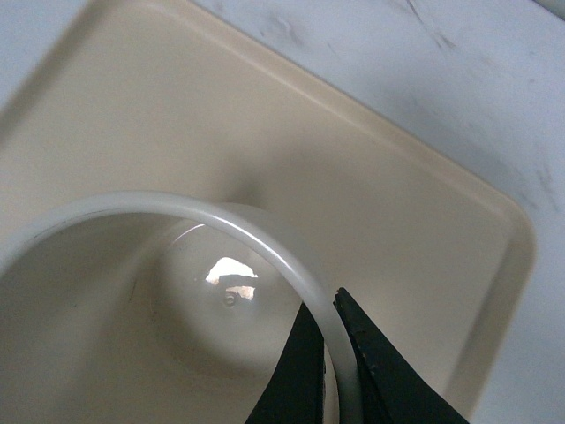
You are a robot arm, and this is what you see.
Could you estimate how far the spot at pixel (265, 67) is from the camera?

216 millimeters from the camera.

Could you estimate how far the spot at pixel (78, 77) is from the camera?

203 millimeters from the camera.

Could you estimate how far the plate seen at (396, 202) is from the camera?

215 millimeters from the camera.

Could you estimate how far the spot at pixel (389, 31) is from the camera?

234 millimeters from the camera.

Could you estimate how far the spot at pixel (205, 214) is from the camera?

73 millimeters from the camera.

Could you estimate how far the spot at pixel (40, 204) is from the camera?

191 millimeters from the camera.

